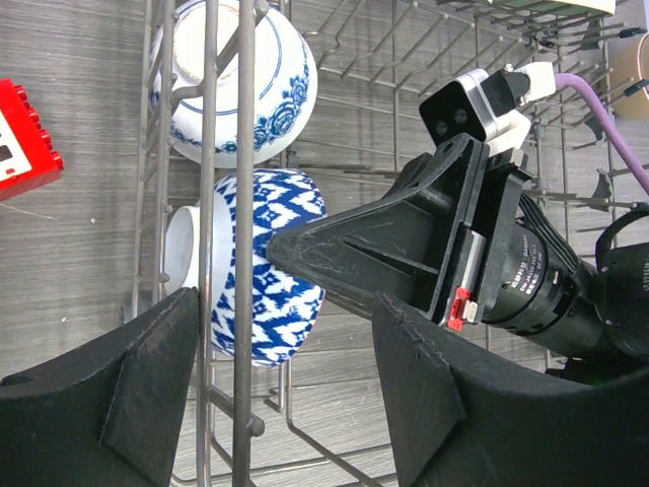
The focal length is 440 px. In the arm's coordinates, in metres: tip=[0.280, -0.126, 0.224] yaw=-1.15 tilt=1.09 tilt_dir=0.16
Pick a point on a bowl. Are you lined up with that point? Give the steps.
Bowl: at (287, 83)
Where the gripper would land, going straight down: (227, 302)
Gap right in the picture: about 0.042 m
Gap up in the picture: about 0.132 m
Picture right, in the arm's axes = (cos(yaw), sin(yaw)) = (cos(-1.15), sin(-1.15)) = (0.408, -0.913)
Picture up, in the arm's axes = (-sin(yaw), cos(yaw)) = (0.913, 0.408)
Move = gap right * picture right + gap up * picture up = 0.042 * (0.408, -0.913) + 0.132 * (0.913, 0.408) = (0.138, 0.016) m
New position = tip + move = (0.280, -0.126) + (0.138, 0.016) = (0.418, -0.110) m
Length of the move = sqrt(0.138^2 + 0.016^2) = 0.139 m
Lined up (within 0.02 m)? 0.139 >= 0.02, so no
